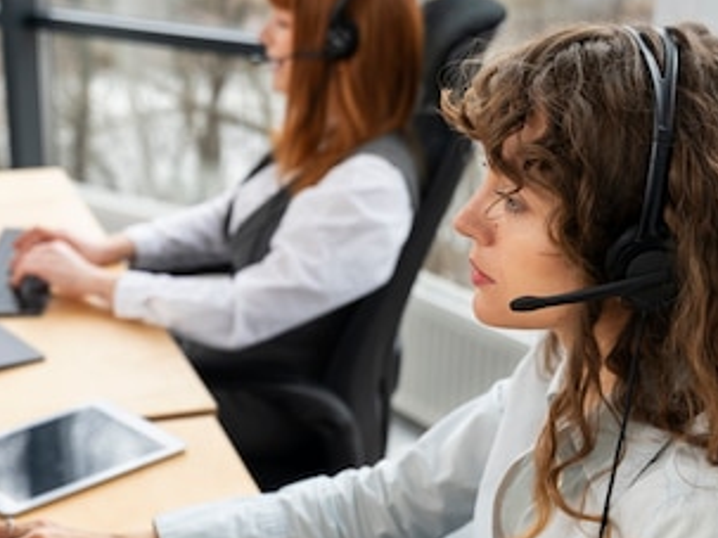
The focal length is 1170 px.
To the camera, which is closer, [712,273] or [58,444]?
[712,273]

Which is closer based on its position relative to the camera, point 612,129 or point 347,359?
point 612,129

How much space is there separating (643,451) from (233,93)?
8.34 feet

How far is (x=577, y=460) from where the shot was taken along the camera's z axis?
0.95 metres

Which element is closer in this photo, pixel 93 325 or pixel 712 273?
pixel 712 273

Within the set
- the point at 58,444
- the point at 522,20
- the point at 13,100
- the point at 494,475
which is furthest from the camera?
the point at 13,100

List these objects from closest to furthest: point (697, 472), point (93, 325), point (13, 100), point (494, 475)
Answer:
point (697, 472), point (494, 475), point (93, 325), point (13, 100)

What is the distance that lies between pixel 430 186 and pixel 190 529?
2.63 ft

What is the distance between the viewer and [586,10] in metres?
2.60

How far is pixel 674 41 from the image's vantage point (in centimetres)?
89

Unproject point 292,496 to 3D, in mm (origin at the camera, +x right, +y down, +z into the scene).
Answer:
(-68, 232, 1187)

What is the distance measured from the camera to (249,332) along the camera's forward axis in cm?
179

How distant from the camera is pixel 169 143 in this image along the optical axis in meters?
3.50

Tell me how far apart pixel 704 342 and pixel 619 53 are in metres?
0.22

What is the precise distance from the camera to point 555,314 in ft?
3.12

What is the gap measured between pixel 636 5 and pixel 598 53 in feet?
5.50

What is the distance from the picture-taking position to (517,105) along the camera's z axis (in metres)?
0.92

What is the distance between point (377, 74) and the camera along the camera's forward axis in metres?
1.83

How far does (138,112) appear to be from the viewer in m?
3.53

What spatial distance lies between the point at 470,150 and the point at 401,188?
0.11m

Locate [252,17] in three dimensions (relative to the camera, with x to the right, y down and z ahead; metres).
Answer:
(-0.29, -0.67, 3.19)

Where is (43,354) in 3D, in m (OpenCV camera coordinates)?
(-0.44, 0.12, 1.63)

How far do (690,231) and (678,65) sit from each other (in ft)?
0.40
